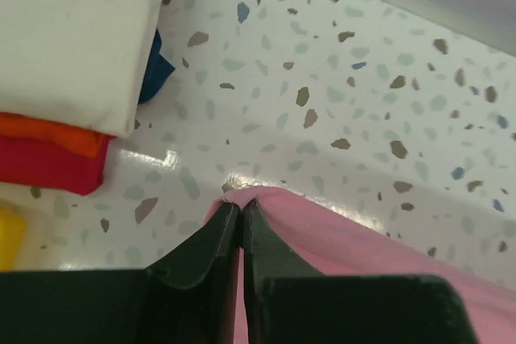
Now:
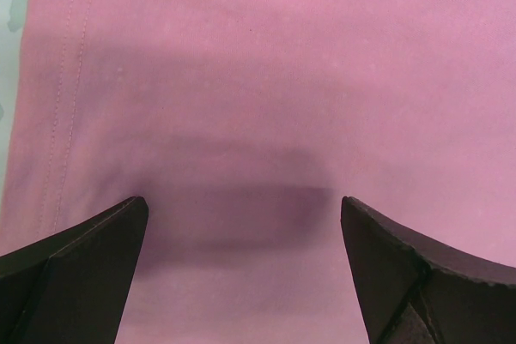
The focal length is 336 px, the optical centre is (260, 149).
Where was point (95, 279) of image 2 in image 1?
on the gripper
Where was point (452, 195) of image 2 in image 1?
out of view
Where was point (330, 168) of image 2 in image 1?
out of view
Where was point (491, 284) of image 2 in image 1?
on the gripper
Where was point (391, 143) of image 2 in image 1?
out of view
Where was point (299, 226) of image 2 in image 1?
out of view
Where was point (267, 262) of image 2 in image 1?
out of view
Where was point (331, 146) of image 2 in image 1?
out of view
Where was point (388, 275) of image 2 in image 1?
on the gripper
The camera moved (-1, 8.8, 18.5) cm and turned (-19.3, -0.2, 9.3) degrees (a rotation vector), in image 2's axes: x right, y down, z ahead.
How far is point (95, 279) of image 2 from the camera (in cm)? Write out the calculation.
Same point in image 1: it moves with the camera, so can't triangulate
Depth by eye: about 10.1 cm
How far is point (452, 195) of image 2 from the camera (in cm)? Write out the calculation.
Same point in image 1: out of view, so can't triangulate
Depth by eye: about 17.6 cm
